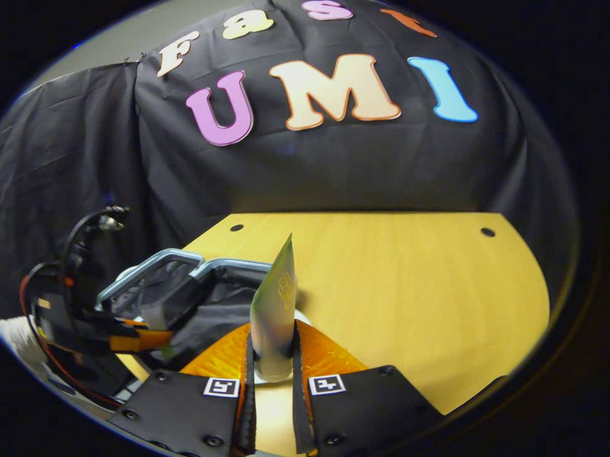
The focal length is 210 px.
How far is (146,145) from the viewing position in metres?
0.655

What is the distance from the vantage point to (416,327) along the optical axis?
0.277m

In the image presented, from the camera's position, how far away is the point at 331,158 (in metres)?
0.608

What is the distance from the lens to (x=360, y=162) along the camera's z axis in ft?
1.958

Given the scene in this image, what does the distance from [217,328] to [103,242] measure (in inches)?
36.16

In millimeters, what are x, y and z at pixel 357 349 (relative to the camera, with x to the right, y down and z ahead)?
(93, 215, 264)

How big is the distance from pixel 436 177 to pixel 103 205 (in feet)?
4.316

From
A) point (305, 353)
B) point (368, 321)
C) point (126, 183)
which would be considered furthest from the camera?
point (126, 183)

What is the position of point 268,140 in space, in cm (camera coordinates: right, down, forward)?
(-11.0, -33.2, 60.9)

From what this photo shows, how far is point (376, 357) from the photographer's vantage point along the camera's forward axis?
0.247 meters

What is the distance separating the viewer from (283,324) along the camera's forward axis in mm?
98

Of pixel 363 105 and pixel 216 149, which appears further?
pixel 216 149

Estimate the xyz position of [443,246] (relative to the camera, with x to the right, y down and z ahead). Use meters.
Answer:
(0.384, 0.051, 0.463)

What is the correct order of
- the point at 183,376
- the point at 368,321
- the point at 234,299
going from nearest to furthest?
the point at 183,376, the point at 368,321, the point at 234,299

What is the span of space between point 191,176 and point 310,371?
34.18 inches

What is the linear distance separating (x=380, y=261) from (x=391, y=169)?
340mm

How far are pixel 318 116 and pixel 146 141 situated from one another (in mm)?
776

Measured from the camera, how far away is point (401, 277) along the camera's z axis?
0.397 m

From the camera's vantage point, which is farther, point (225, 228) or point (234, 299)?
point (225, 228)

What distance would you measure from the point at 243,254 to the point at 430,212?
659mm

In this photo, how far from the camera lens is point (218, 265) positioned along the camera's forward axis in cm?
43.8

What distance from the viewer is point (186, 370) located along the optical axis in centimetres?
6.4

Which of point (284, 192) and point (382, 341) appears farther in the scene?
point (284, 192)
